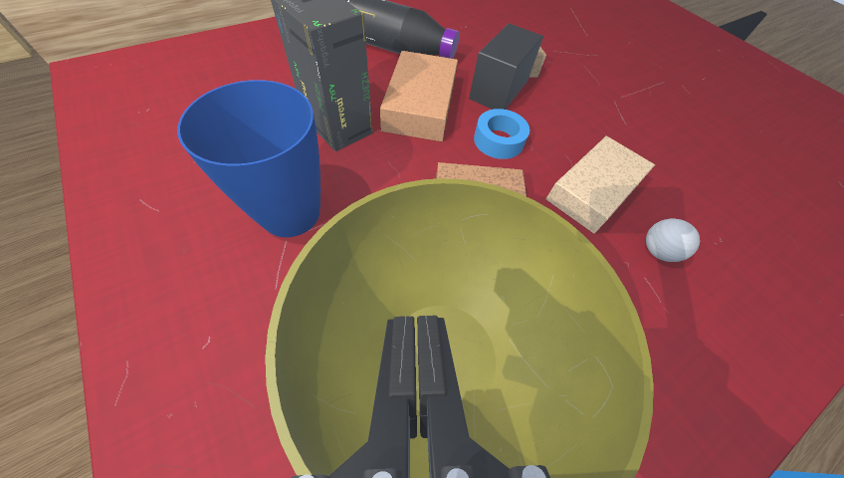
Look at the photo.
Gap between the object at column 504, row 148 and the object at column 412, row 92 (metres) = 0.031
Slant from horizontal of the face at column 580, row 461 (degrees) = 68
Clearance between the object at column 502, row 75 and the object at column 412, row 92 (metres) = 0.019
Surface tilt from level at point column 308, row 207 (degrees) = 80
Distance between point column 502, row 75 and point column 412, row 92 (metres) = 0.092
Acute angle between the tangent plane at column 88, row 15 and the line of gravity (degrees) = 0
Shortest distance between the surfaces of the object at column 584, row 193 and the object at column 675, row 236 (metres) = 0.030
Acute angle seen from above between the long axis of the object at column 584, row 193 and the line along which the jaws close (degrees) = 43
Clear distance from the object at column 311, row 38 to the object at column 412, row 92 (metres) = 0.009
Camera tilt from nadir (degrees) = 32
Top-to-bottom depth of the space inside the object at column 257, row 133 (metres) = 0.092
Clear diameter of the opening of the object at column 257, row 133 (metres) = 0.073
